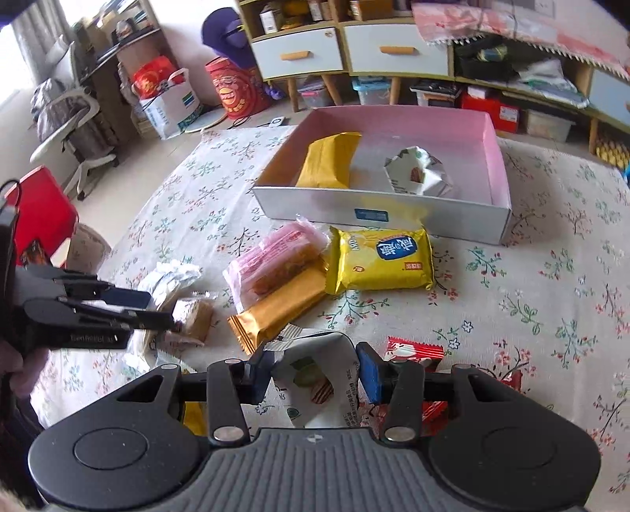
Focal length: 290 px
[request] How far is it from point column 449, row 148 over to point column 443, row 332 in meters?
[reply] Approximately 0.254 m.
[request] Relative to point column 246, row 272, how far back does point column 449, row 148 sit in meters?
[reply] Roughly 0.073 m.
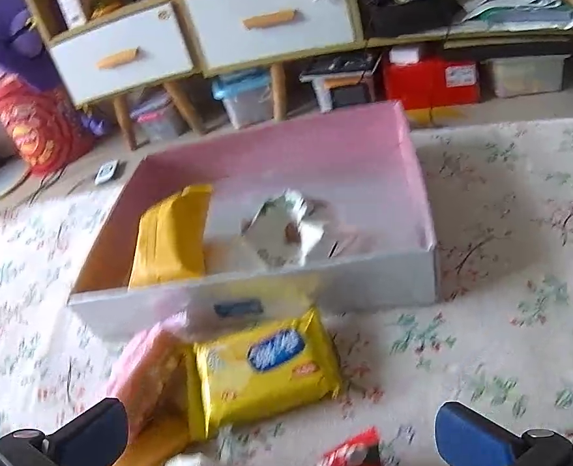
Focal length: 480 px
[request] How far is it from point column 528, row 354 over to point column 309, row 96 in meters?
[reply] Approximately 1.110 m.
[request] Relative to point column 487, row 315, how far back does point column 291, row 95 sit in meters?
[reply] Roughly 0.984 m.
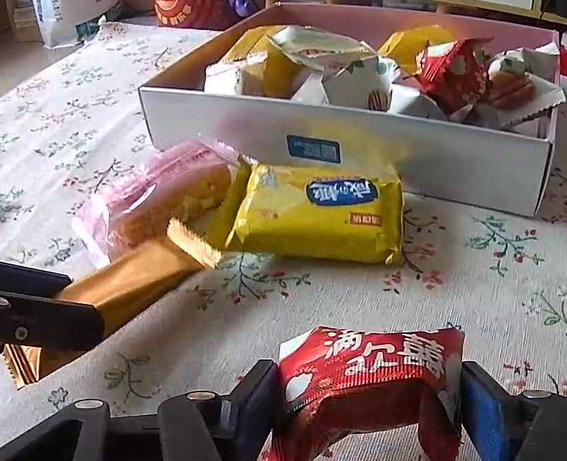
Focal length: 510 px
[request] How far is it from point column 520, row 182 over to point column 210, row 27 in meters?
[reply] Approximately 1.399 m.
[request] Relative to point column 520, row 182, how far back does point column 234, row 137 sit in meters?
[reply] Roughly 0.066 m.
